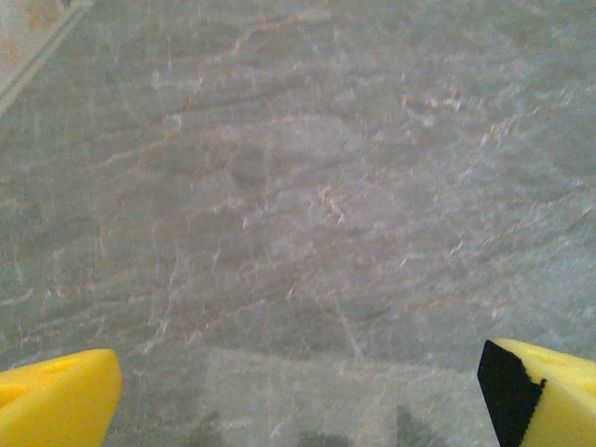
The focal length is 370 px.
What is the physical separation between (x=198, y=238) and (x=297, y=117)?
0.325 feet

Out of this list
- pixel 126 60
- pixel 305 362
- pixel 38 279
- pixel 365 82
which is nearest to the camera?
pixel 305 362

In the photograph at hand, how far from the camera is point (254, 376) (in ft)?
0.471

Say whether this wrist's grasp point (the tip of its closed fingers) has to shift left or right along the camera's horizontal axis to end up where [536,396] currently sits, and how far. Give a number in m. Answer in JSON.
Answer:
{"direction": "right", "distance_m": 0.046}

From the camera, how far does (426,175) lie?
0.195 m

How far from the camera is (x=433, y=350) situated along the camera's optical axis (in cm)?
14.5

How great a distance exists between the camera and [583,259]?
164mm

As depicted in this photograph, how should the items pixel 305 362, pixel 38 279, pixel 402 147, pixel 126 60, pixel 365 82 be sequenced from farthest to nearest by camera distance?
pixel 126 60, pixel 365 82, pixel 402 147, pixel 38 279, pixel 305 362

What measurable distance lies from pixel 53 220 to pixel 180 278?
0.083m

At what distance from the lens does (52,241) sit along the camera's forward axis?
7.27 inches

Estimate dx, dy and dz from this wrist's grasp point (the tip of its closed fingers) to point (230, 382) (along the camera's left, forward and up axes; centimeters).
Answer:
(2.6, 4.9, -2.7)

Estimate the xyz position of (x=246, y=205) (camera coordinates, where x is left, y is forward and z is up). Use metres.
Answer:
(0.024, 0.191, 0.010)

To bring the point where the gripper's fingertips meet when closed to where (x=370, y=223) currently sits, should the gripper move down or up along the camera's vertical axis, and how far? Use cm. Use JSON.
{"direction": "up", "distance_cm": 3.5}

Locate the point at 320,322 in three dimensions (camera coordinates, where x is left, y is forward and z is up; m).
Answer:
(-0.012, 0.154, -0.041)

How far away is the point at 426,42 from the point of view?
265 millimetres

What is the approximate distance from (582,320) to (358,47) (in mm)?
216

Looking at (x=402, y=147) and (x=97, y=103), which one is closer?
(x=402, y=147)

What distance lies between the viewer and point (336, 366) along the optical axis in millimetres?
144

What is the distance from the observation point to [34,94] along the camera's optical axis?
255 mm

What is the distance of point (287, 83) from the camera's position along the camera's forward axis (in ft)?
0.807

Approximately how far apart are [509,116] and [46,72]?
1.057 feet

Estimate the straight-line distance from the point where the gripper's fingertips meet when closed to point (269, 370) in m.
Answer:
0.057

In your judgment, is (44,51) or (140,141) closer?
(140,141)

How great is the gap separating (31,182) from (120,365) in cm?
12.9

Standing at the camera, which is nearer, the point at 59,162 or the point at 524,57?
the point at 59,162

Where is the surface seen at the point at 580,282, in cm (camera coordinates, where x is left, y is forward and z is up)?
(-12.5, 15.8, -2.5)

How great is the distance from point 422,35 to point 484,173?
0.136m
